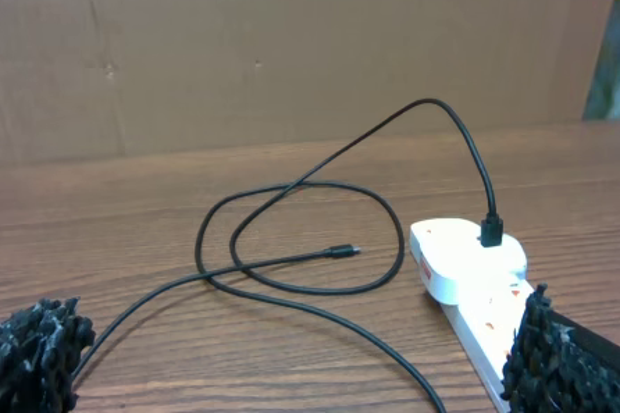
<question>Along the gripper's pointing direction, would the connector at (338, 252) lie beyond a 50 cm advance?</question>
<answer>Nope</answer>
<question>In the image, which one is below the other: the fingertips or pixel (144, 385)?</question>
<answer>Pixel (144, 385)</answer>
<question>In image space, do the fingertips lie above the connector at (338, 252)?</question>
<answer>Nope</answer>
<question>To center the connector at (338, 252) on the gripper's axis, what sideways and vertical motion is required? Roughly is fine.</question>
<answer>Right 3 cm / down 17 cm</answer>
